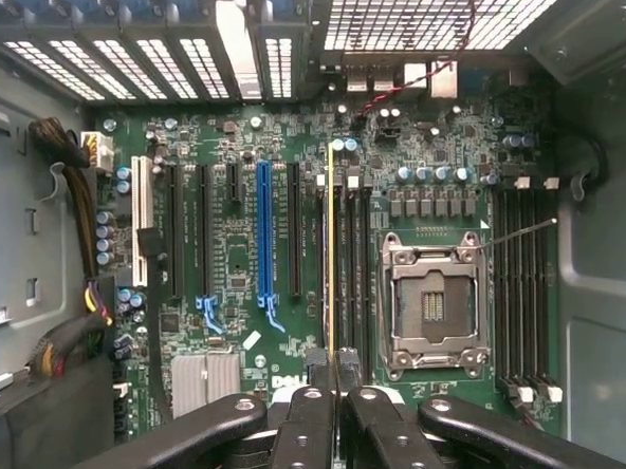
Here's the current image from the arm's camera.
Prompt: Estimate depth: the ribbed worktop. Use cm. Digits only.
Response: Not visible

